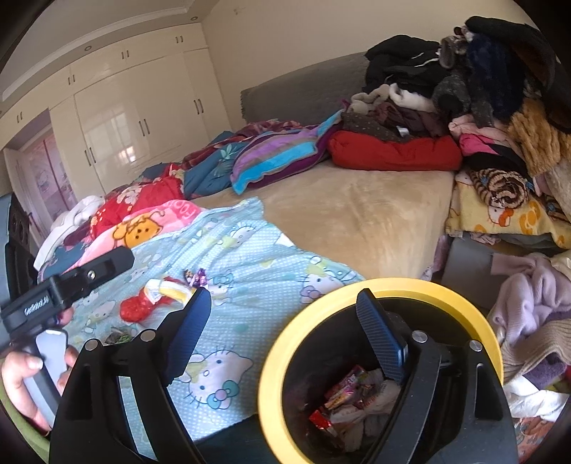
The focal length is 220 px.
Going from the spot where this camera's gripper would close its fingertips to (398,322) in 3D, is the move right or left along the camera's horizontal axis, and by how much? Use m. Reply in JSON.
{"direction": "right", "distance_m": 0.051}

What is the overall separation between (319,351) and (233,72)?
3.03 metres

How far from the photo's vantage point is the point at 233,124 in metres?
2.83

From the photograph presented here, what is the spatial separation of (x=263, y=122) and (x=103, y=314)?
1515mm

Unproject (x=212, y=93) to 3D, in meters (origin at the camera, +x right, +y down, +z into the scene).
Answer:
(-1.013, -2.005, 2.532)

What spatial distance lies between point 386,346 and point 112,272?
0.17m

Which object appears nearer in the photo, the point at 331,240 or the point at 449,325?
the point at 449,325

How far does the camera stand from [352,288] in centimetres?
27.1

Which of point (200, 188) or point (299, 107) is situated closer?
point (200, 188)

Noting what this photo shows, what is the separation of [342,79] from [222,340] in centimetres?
158.8

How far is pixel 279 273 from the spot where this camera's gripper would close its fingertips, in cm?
23.4

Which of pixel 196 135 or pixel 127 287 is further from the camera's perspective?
pixel 196 135

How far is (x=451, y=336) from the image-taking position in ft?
0.65

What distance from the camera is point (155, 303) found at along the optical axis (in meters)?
0.34

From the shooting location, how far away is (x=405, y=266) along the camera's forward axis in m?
0.43

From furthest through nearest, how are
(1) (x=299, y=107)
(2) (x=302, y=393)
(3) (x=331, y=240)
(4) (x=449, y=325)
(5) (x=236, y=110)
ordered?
(5) (x=236, y=110), (1) (x=299, y=107), (3) (x=331, y=240), (2) (x=302, y=393), (4) (x=449, y=325)

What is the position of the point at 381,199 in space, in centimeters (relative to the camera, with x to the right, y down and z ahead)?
(25.0, -8.9, 51.9)

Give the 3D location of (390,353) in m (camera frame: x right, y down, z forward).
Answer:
(0.044, 0.050, 0.074)

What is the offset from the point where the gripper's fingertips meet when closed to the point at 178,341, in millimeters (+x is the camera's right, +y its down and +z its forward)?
(-46, 10, -51)

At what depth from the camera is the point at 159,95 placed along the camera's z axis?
2.08 m

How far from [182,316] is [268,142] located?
33.53 inches

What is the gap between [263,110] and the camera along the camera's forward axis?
1882 millimetres

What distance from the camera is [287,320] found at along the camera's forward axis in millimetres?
293

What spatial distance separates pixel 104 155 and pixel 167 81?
126.2cm

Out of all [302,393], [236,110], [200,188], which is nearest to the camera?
[302,393]

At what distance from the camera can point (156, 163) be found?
7.833 feet

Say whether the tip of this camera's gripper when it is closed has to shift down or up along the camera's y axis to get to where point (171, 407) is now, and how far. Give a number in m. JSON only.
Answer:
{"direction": "down", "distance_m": 0.017}
